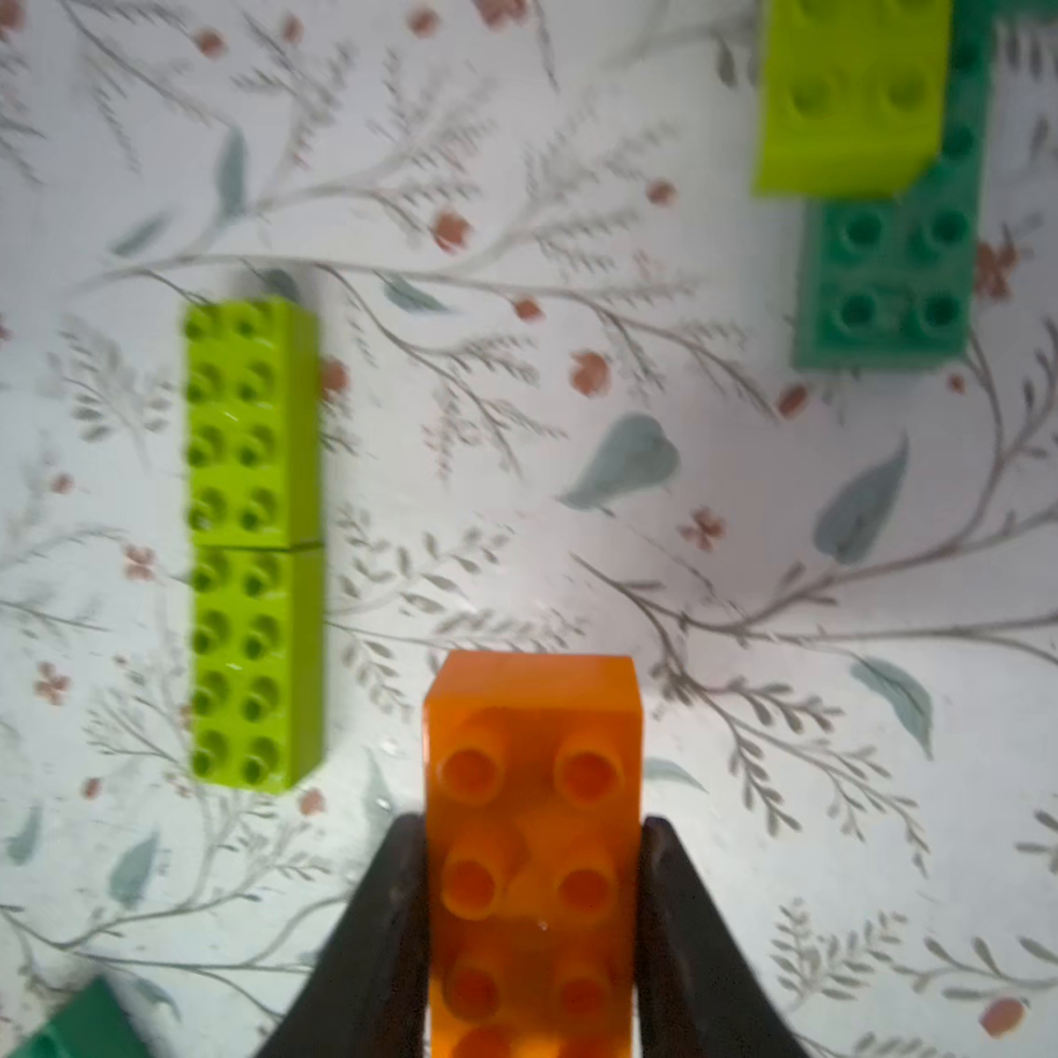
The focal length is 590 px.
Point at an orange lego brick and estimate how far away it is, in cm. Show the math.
Pixel: (536, 721)
Opposite edges: (428, 854), (637, 854)
Apparent size = 637 − 428 = 209 px
Real size ≈ 2.9 cm
Depth = focal length × real size ÷ apparent size = 590 × 2.9 ÷ 209 = 8.2 cm
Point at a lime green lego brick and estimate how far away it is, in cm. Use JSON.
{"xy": [254, 479], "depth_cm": 16.6}
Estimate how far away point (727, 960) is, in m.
0.066
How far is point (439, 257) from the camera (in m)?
0.172
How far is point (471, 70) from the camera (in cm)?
16.8
